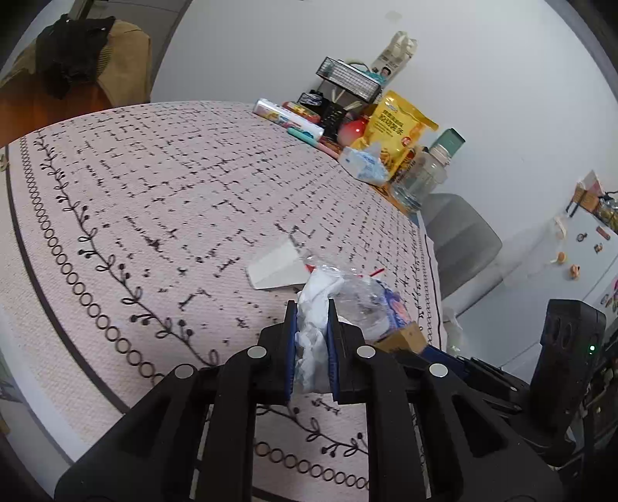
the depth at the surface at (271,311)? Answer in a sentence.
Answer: Relative to the camera, the surface at (271,311) sits at a depth of 0.192 metres.
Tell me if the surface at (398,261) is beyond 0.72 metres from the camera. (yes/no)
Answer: no
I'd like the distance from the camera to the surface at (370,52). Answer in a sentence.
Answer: The depth of the surface at (370,52) is 0.782 metres.
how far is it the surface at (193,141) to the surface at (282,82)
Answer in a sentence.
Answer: Measured point to point, the surface at (193,141) and the surface at (282,82) are 0.950 metres apart.
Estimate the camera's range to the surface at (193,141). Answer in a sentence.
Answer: Relative to the camera, the surface at (193,141) sits at a depth of 0.309 metres.
